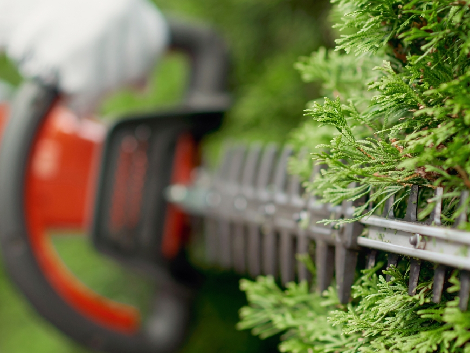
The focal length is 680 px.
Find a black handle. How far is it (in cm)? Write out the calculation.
Position in the image: (17, 224)
Edge pixels: (63, 330), (172, 21)
Apparent size = √((172 − 63)² + (330 − 21)²) = 328 px
True size ≈ 23.0 cm
Depth = focal length × true size ÷ apparent size = 680 × 23.0 ÷ 328 = 47.7 cm
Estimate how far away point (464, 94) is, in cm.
24.3
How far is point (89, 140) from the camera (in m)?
0.555
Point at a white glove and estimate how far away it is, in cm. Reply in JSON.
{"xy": [67, 24], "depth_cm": 45.0}
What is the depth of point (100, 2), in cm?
45.0
